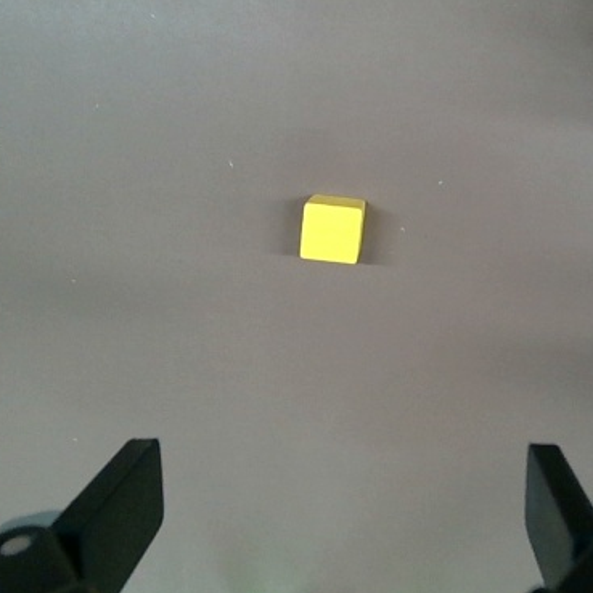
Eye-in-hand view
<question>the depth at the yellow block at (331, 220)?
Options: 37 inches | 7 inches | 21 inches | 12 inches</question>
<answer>21 inches</answer>
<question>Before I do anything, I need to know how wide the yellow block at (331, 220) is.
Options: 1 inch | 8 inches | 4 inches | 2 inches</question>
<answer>2 inches</answer>
